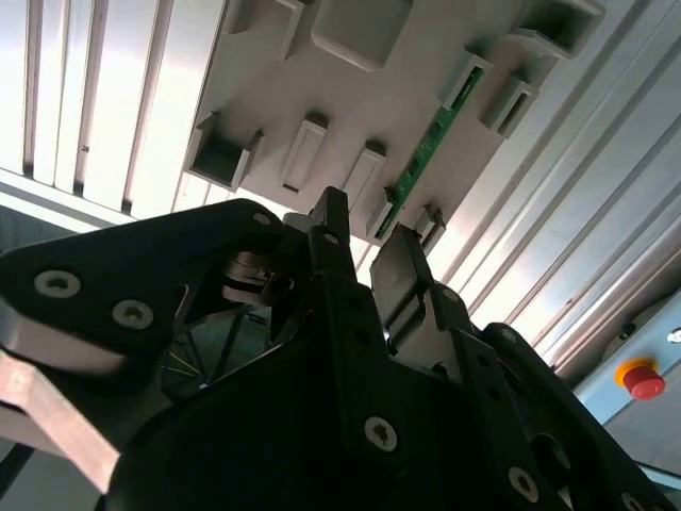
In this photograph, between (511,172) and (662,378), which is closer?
(511,172)

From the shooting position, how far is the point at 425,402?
0.282ft

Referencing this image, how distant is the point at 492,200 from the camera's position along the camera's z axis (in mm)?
337

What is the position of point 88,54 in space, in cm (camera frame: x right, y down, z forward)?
(-17.4, -13.8, 29.1)

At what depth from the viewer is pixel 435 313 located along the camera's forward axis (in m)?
0.115

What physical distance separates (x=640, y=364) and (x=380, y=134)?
305mm

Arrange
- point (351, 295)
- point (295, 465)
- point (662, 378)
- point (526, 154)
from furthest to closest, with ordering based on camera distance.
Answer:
point (662, 378) > point (526, 154) > point (351, 295) > point (295, 465)

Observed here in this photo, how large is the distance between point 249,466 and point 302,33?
0.274m

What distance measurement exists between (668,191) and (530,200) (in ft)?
0.345

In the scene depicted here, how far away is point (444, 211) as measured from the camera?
337 millimetres

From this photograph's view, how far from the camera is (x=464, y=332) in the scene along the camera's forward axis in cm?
10.4

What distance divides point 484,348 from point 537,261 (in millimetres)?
297

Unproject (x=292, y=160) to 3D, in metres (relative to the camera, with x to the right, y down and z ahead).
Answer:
(-0.034, -0.067, 0.307)

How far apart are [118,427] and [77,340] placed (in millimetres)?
15

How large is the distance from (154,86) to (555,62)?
27.8 cm

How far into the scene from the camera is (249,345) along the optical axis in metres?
1.504

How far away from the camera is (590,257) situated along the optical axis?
360 mm

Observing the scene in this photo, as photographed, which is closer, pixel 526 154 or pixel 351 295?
pixel 351 295

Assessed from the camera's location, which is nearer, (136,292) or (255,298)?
(136,292)

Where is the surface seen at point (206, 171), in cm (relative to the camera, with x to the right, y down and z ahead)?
(-9.1, -5.5, 28.9)

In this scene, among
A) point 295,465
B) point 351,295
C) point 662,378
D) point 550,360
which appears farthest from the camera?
point 550,360

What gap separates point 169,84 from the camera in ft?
0.979

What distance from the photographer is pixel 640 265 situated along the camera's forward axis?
361 millimetres
